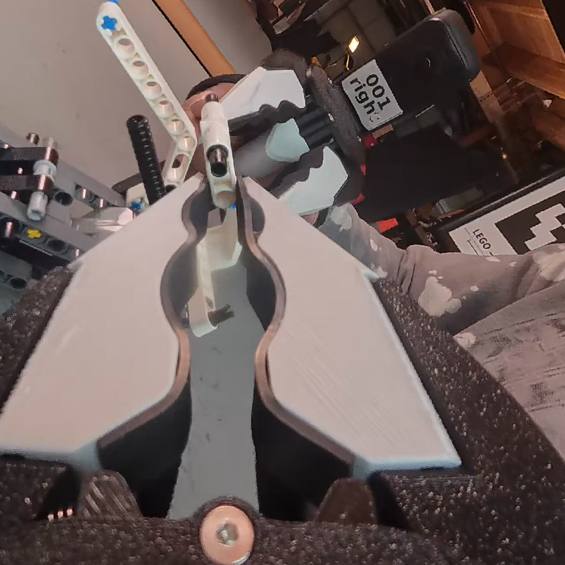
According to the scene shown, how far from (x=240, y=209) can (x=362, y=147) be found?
21.5 cm

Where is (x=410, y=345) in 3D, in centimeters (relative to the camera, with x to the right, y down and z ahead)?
(2.1, 1.0, 8.5)

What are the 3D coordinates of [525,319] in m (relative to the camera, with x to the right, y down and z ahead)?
(0.173, 0.023, 0.376)

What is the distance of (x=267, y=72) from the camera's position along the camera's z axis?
237 millimetres

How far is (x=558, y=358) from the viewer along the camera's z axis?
30.5 centimetres

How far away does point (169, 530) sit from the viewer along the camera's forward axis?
54mm

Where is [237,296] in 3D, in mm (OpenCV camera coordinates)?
(-37, 8, 360)

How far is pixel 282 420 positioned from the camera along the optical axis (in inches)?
2.85

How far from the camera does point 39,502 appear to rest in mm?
58

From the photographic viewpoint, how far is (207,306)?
0.589 feet

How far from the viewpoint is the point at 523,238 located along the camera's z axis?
2.650ft

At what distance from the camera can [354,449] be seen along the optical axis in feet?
0.23

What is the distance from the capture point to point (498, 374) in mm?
327
